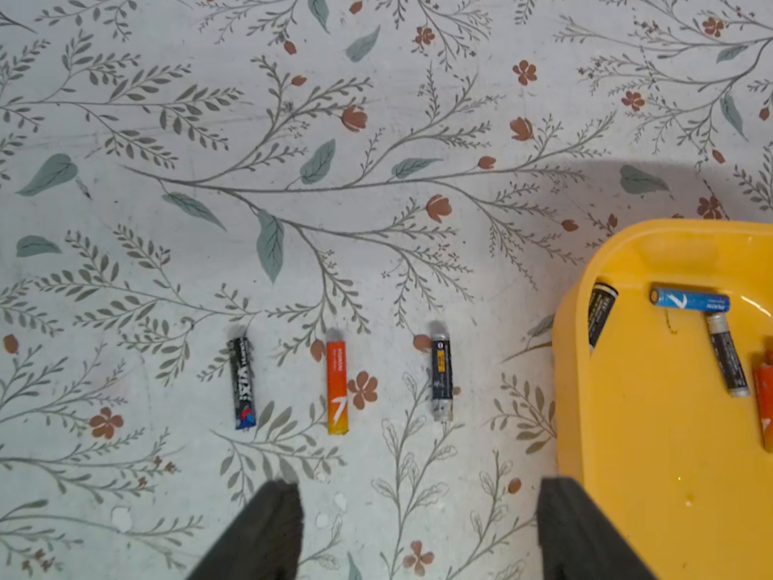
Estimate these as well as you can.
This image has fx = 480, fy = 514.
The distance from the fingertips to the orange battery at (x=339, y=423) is 0.15 metres.
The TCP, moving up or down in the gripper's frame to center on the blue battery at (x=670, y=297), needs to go 0.06 metres down.
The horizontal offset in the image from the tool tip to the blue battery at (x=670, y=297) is 0.13 metres to the right.
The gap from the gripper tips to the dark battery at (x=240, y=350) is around 0.18 metres.
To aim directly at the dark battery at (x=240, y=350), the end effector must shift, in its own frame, down.
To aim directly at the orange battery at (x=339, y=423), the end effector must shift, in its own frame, down.
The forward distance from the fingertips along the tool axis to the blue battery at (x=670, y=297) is 0.16 metres.
